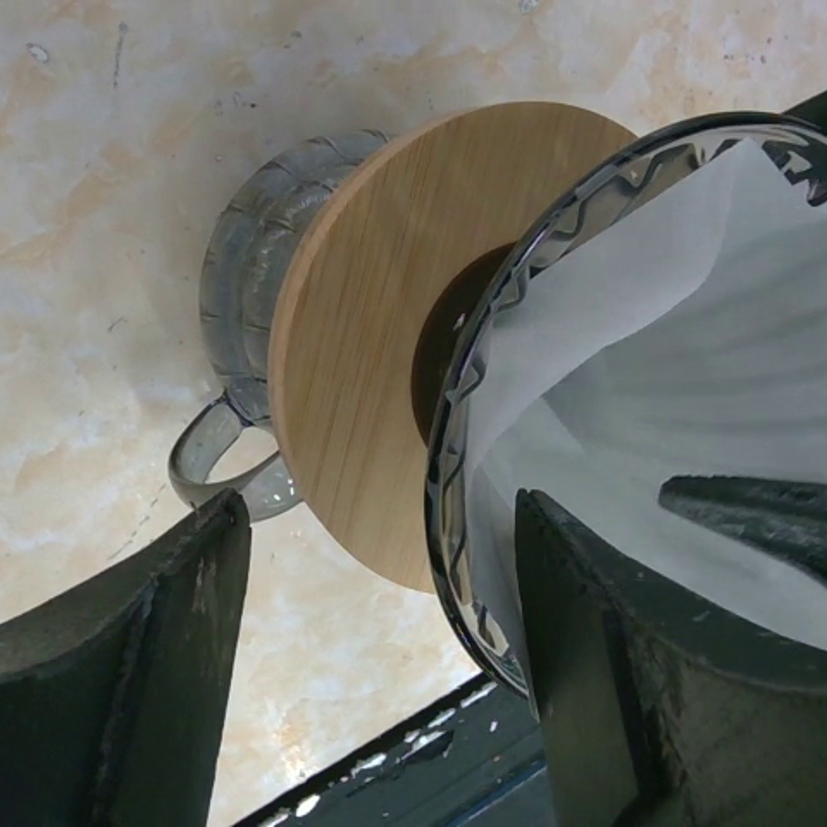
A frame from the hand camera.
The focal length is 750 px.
State the distance between the gripper fingertips and the white paper coffee filter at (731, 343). 3 in
Operator question: is the round wooden collar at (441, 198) on the right of the gripper? Return a boolean. true
How far forward must the end effector still travel before its fingertips draw even with the round wooden collar? 2 in
